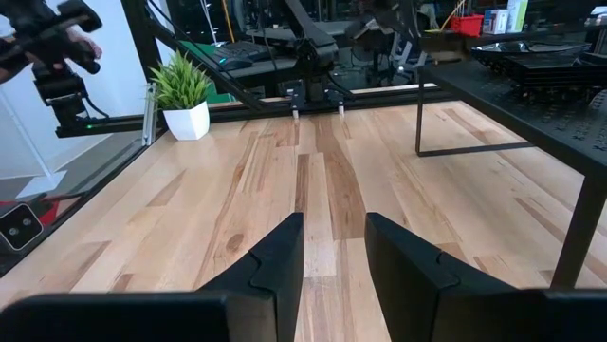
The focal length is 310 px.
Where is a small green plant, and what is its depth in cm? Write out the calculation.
Pixel: (182, 82)
Endpoints: (156, 97), (199, 71)
Size in pixels = √((199 − 156)² + (97 − 71)²) = 50 px
True size ≈ 9.5 cm
Depth = focal length × true size / size in pixels = 310 × 9.5 / 50 = 58.9 cm
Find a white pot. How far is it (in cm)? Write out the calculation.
Pixel: (188, 123)
Endpoints: (169, 127), (209, 118)
Size in pixels = √((209 − 169)² + (127 − 118)²) = 41 px
True size ≈ 8.1 cm
Depth = focal length × true size / size in pixels = 310 × 8.1 / 41 = 61.2 cm
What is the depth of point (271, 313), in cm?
5.7
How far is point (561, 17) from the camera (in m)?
2.19
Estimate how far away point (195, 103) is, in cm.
61.4
